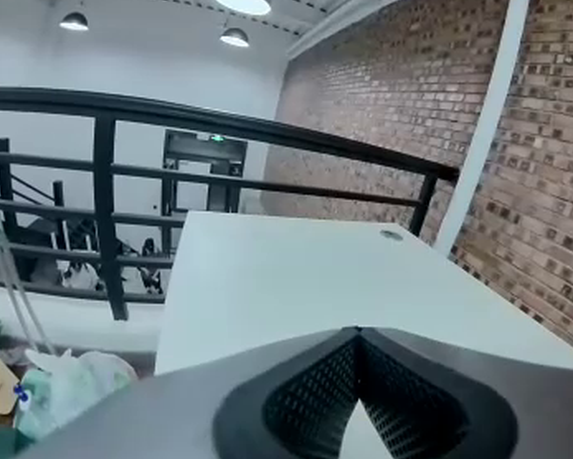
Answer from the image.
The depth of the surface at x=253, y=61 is 5.25 meters.
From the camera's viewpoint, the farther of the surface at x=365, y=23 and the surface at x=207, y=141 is the surface at x=207, y=141.
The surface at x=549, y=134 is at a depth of 0.66 meters.
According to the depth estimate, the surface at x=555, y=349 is 0.25 meters from the camera.
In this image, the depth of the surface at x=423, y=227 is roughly 1.45 meters.
